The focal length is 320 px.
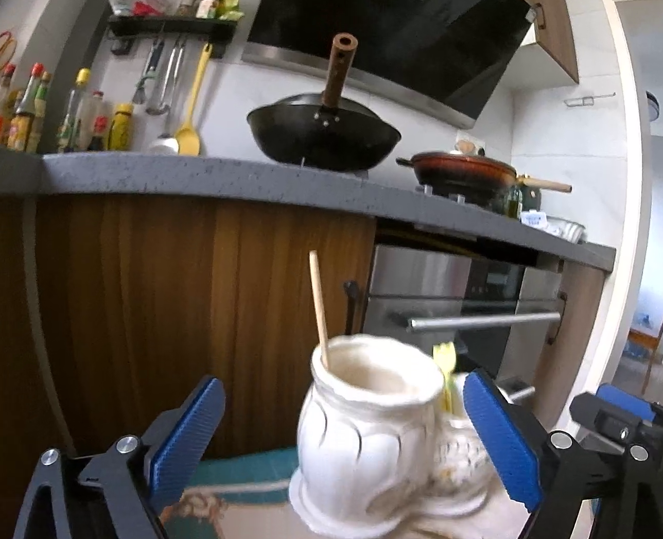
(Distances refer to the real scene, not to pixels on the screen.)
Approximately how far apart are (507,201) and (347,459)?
3.868 feet

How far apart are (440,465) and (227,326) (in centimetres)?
30.2

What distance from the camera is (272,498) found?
0.220 metres

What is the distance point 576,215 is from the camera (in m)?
0.985

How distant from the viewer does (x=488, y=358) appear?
618 mm

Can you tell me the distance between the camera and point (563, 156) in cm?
102.3

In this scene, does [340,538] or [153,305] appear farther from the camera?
[153,305]

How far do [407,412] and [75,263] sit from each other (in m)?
0.391

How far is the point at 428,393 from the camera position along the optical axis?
165mm

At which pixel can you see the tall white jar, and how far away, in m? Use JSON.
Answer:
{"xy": [368, 438], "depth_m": 0.159}

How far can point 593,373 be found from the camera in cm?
85.3

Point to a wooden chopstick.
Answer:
(318, 310)

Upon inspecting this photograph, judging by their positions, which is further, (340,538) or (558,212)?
(558,212)

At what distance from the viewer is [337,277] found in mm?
435

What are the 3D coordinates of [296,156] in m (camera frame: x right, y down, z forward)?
(-0.075, -0.239, 0.637)

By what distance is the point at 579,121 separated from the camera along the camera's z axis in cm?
91.8

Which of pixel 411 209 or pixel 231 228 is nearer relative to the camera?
pixel 231 228

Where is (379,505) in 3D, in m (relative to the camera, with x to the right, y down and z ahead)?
(0.030, 0.156, 0.167)

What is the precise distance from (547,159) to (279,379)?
139.2 cm
